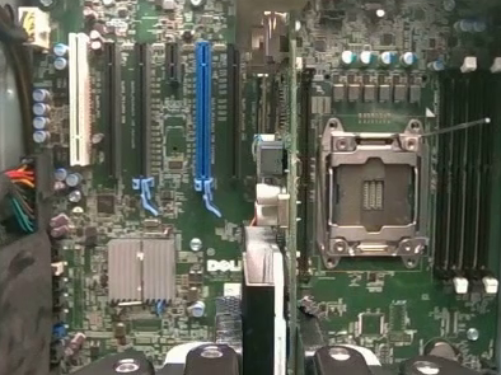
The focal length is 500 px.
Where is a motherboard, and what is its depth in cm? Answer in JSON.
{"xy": [169, 127], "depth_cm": 33.9}
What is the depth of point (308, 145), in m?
0.34
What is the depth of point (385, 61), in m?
0.33
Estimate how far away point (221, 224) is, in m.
0.34
